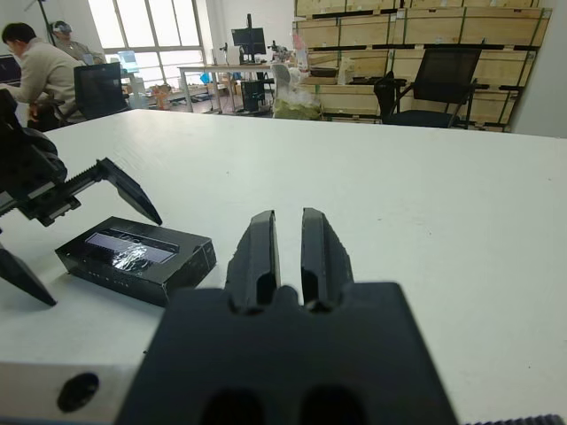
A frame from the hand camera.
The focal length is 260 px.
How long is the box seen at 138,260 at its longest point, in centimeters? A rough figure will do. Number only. 12
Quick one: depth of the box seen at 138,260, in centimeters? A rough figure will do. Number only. 20
